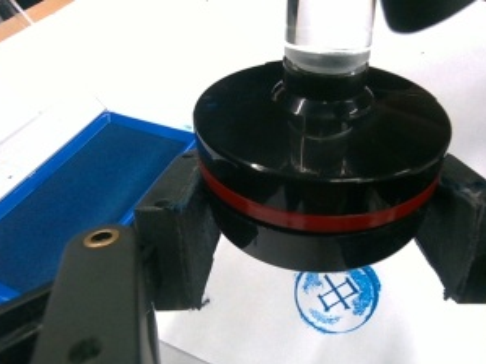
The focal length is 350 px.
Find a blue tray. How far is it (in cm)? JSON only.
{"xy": [80, 194], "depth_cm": 20.5}
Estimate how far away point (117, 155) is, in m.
0.225
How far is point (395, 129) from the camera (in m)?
0.068
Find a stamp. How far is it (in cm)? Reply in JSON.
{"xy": [335, 296], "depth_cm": 17.1}
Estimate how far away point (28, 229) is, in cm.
19.1
